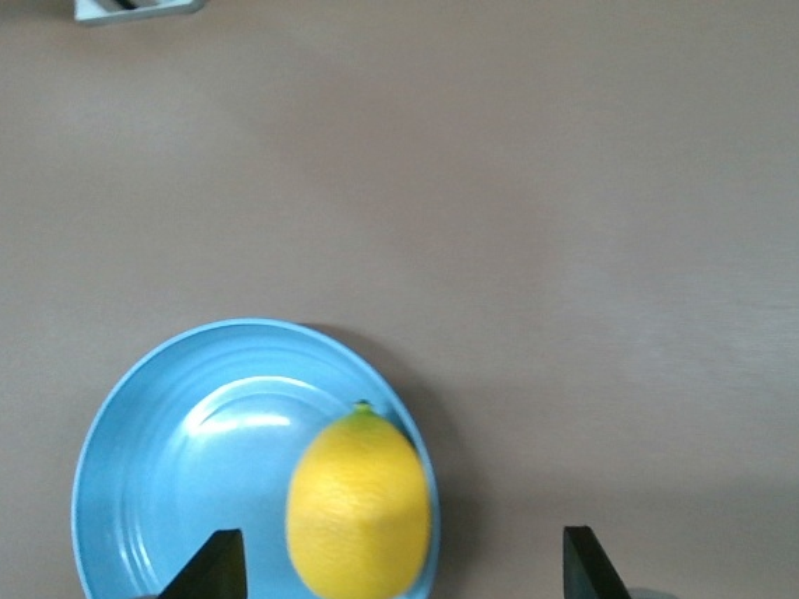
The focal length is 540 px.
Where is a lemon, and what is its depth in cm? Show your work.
Location: (358, 510)
Edges: (300, 574), (418, 457)
Apparent size = sqrt((418 - 300)^2 + (574 - 457)^2) = 166 px
Real size ≈ 7.0 cm
Depth = focal length * real size / apparent size = 540 * 7.0 / 166 = 22.8 cm
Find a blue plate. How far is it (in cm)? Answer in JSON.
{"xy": [196, 441], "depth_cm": 29.1}
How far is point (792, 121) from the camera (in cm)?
25.6
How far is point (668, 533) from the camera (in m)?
0.256
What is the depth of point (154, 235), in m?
0.313
